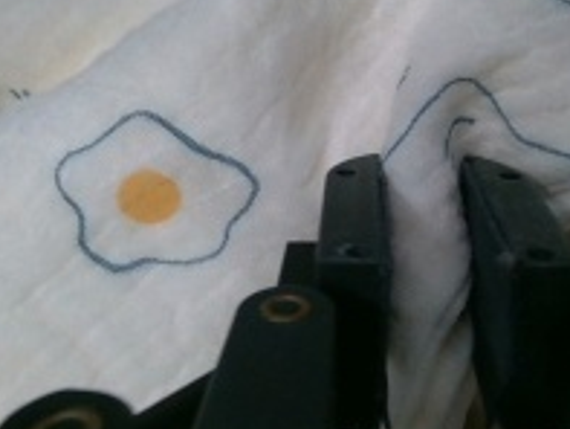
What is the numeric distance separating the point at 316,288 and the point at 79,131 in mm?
55

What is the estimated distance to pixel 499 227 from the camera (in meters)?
0.075

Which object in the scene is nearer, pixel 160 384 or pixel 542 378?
pixel 542 378

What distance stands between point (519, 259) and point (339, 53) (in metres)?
0.054

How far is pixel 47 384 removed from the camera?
97mm

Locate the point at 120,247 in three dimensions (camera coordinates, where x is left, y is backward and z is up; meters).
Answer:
(0.024, -0.099, -0.005)

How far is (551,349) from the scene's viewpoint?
0.069m

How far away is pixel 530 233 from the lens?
0.072 metres

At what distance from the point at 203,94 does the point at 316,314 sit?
0.164 ft

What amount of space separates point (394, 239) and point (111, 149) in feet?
0.158

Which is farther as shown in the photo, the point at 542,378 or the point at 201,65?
the point at 201,65

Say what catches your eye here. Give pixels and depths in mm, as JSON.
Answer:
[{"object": "cloth", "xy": [180, 131], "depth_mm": 102}]

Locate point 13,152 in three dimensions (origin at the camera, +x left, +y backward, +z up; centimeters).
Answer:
(4.4, -10.8, 1.0)

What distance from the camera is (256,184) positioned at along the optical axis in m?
0.099

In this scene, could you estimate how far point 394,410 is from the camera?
0.081 meters

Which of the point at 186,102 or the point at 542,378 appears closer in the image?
the point at 542,378

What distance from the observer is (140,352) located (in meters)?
0.094

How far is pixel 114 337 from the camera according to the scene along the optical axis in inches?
3.76
